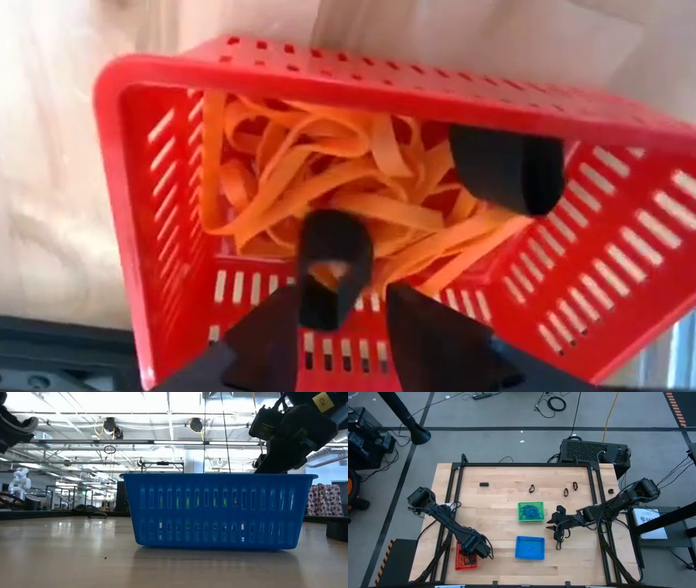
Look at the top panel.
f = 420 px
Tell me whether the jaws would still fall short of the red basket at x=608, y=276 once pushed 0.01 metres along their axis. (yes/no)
Yes
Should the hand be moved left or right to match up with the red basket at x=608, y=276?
right
